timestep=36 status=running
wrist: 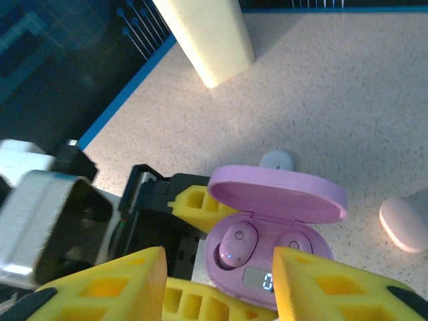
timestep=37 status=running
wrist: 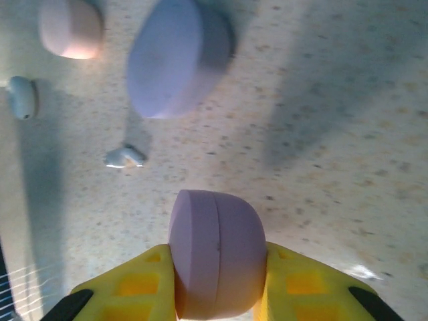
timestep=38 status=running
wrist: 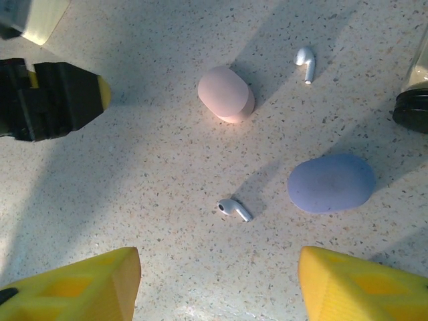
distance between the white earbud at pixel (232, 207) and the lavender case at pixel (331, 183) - 88 millimeters
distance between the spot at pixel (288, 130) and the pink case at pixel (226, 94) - 65 millimeters
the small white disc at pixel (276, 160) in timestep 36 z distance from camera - 374 millimeters
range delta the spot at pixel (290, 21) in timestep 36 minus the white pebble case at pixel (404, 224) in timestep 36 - 291 millimeters
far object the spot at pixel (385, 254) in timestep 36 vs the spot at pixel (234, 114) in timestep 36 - the spot at pixel (234, 114) in timestep 36
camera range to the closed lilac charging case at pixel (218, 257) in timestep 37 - 73 millimeters
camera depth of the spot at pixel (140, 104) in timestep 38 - 324 millimeters
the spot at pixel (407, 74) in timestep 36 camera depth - 382 millimeters
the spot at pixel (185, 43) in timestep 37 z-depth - 102 millimeters
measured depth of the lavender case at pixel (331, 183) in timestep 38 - 184 millimeters
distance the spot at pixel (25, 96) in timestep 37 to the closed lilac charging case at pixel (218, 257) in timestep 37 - 320 millimeters
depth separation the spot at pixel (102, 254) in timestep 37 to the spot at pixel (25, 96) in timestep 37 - 46 millimeters
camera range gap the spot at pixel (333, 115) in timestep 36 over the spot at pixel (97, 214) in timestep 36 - 277 millimeters
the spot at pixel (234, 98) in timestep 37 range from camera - 121 millimeters
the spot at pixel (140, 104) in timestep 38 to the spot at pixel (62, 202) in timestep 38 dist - 179 millimeters
